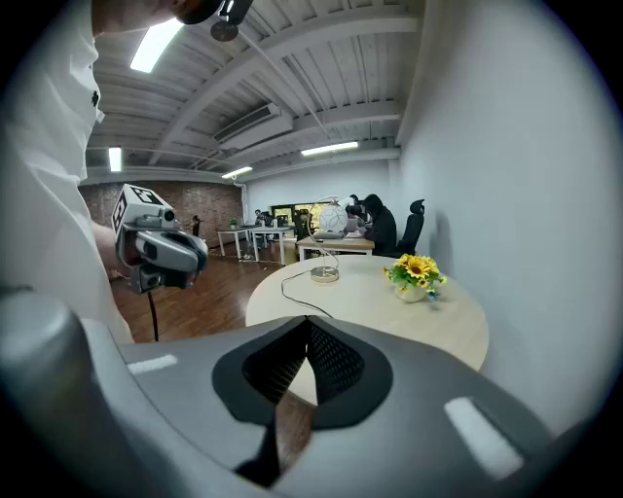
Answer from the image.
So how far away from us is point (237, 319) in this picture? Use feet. 4.5
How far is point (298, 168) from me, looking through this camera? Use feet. 13.3
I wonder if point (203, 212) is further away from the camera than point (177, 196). Yep.
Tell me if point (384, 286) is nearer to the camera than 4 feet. Yep.
